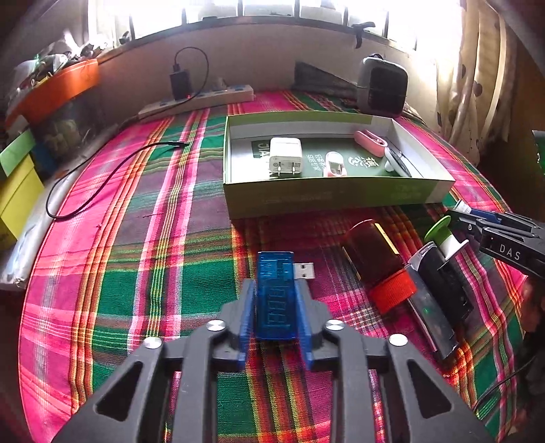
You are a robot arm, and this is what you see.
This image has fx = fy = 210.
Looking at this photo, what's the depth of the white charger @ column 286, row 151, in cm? 19.5
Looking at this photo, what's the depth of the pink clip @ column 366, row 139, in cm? 23.5
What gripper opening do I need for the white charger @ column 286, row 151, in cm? 3.1
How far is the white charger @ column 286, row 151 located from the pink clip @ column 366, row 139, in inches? 4.8
